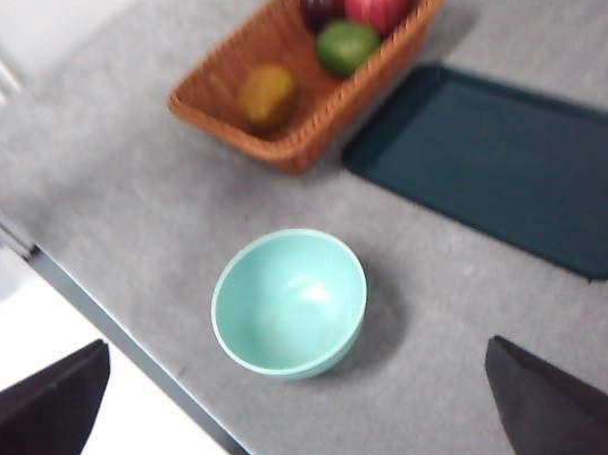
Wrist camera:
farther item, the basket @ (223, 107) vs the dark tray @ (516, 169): the basket
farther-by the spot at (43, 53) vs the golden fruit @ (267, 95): 34 inches
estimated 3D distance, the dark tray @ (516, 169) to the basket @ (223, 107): 13 inches
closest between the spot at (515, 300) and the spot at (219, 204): the spot at (515, 300)
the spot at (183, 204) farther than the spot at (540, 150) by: 3 inches
